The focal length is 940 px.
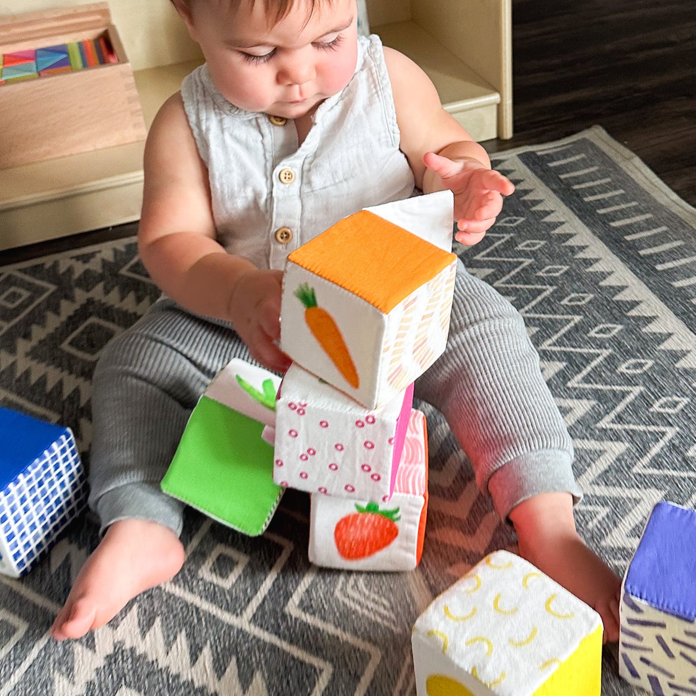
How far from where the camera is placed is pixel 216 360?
3.19 feet

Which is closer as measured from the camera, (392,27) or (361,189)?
(361,189)

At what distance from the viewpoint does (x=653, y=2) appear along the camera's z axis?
6.43ft

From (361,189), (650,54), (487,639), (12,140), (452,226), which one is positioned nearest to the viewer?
(487,639)

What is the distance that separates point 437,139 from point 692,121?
2.27ft

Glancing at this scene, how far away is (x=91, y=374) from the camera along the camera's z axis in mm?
1113

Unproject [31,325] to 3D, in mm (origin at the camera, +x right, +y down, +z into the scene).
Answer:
(-404, -28, 1209)

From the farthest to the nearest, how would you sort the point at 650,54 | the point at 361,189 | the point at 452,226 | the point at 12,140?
the point at 650,54
the point at 12,140
the point at 361,189
the point at 452,226

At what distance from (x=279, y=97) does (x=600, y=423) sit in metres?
0.45

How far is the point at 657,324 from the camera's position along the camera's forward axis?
3.54 feet

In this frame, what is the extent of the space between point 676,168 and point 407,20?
68 cm

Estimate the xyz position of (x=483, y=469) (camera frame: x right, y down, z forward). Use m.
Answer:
(0.12, 0.11, 0.85)

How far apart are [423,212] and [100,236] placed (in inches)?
31.2

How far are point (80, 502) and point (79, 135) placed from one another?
741 mm

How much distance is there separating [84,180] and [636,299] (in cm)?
81

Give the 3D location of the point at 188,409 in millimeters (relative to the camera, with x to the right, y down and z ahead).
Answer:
(-162, 62, 957)

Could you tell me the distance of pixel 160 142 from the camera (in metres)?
0.98

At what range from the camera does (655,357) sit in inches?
40.6

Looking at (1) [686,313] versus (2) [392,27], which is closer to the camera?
(1) [686,313]

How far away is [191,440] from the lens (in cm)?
84

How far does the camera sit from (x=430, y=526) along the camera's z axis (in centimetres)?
87

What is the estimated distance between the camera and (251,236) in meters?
0.98

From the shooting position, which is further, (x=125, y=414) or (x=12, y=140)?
(x=12, y=140)
